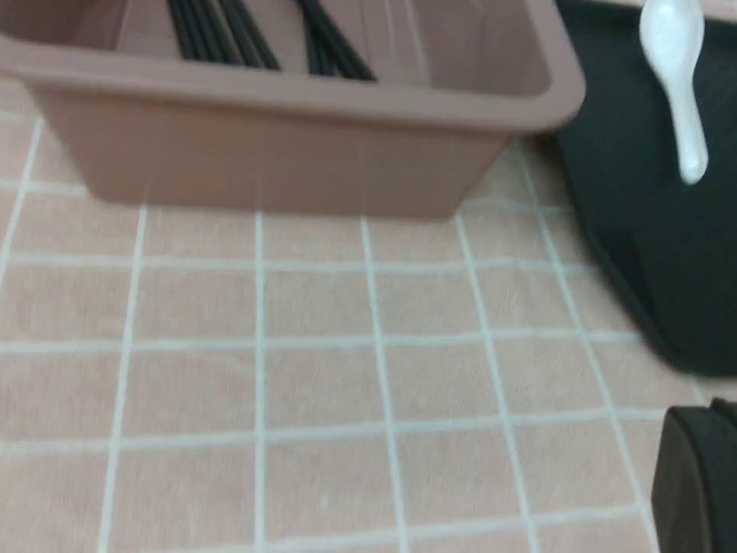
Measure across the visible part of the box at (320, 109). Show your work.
True size ≈ 19.4 cm
Edges: (39, 109), (577, 109)
Apparent size = 577 - 39 = 538 px
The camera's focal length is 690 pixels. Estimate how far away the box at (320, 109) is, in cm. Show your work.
Depth = focal length · true size / apparent size = 690 · 19.4 / 538 = 24.9 cm
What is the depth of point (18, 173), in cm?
30.0
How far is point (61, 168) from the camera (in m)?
0.307
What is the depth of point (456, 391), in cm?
28.5
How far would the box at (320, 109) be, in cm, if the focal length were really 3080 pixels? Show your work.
Depth = focal length · true size / apparent size = 3080 · 19.4 / 538 = 111.1 cm
